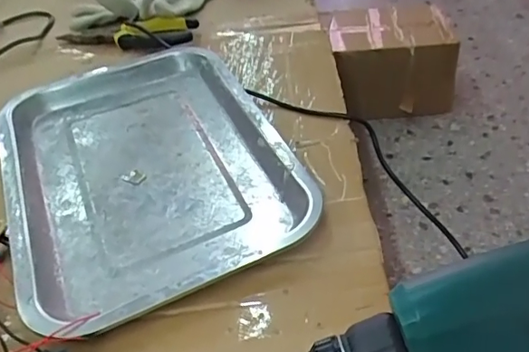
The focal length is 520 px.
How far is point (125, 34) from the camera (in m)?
0.58
